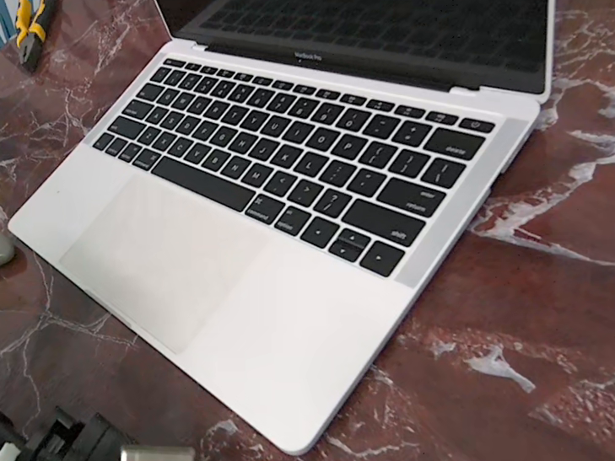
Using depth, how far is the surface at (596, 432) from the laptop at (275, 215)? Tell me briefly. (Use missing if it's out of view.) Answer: Looks like 177 millimetres.
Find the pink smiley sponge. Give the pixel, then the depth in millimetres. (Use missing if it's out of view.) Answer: missing
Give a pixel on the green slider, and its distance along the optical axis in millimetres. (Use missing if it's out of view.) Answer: missing
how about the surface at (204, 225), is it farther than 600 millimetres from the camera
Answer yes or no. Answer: no
